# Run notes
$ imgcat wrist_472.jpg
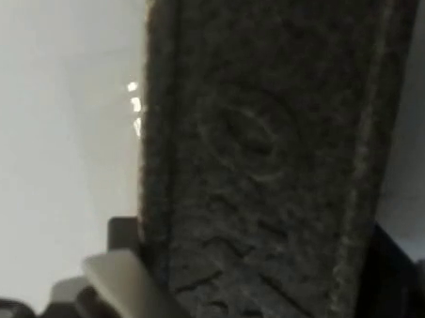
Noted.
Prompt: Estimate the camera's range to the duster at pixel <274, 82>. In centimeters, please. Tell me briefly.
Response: Roughly 13.8 centimetres.

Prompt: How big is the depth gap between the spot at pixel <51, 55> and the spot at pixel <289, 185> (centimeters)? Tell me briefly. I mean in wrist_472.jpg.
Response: 3.0 centimetres farther.

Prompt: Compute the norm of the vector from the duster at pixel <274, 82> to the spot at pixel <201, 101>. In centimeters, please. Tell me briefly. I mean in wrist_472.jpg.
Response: Around 1.4 centimetres.

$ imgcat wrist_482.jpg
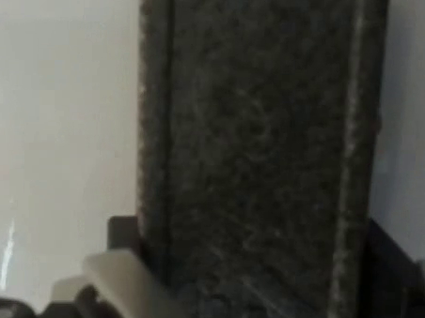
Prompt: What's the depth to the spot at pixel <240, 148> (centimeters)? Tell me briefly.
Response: Estimated at 14.7 centimetres.

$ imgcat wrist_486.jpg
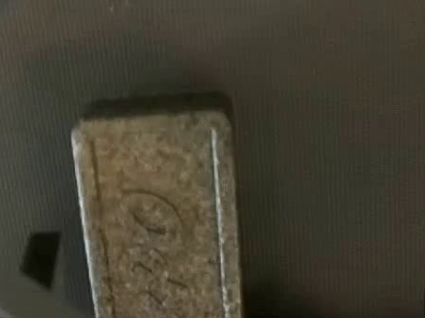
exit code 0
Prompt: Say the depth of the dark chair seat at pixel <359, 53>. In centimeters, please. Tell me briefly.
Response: 22.9 centimetres, roughly.

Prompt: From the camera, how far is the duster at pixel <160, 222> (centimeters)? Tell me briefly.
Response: 21.4 centimetres from the camera.

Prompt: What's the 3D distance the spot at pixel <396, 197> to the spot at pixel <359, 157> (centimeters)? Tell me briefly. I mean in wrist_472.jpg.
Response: They're about 3.7 centimetres apart.

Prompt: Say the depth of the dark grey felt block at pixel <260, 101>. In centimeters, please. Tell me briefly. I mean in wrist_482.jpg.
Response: Somewhere near 14.6 centimetres.

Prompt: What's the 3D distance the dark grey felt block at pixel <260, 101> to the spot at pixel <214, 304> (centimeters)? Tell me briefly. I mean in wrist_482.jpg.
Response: They're about 4.6 centimetres apart.

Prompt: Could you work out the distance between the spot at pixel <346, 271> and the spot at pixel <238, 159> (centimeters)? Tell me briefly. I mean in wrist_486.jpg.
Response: It's about 5.5 centimetres.

